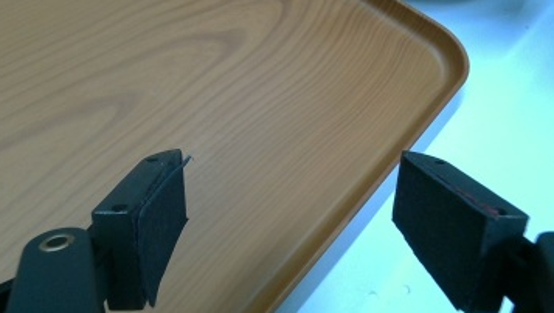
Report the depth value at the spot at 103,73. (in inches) 6.9in
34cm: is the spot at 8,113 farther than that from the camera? no
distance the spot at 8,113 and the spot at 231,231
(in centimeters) 12.5cm
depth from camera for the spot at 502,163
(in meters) 0.189m
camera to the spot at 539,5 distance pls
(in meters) 0.262m
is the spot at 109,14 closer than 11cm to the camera no
